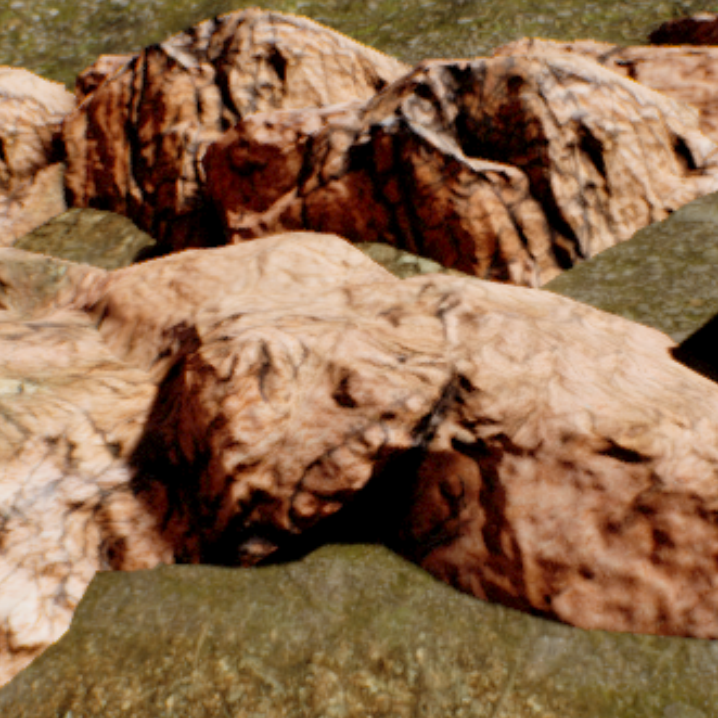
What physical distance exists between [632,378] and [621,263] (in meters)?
8.81

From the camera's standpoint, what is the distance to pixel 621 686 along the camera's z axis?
1146 cm

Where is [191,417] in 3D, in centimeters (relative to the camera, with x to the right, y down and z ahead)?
(-367, 136, 1636)

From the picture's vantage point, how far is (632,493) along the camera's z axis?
12810 millimetres

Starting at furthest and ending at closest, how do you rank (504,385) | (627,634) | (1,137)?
1. (1,137)
2. (504,385)
3. (627,634)

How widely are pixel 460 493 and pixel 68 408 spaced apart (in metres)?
9.99

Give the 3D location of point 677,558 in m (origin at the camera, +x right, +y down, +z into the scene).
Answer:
(5.97, 3.74, 12.18)

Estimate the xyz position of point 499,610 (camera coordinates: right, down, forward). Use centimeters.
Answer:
(283, 500, 1337)

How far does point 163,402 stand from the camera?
18367 mm

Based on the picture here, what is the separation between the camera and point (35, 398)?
18176 mm

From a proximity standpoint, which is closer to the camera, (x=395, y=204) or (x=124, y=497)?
(x=124, y=497)

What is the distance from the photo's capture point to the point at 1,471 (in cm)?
1694

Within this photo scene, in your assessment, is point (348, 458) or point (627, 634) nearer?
point (627, 634)

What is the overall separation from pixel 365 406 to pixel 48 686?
826 cm

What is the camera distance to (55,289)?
28.3 metres

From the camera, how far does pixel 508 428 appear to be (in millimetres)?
14196

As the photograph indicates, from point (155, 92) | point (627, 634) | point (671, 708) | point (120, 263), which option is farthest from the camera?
point (155, 92)

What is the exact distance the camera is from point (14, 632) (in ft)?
50.1

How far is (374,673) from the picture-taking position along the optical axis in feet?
42.4

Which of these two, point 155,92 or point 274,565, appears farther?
point 155,92

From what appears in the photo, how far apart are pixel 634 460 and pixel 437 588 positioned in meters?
4.80

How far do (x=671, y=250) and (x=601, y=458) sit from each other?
12127 mm

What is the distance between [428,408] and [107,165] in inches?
1048
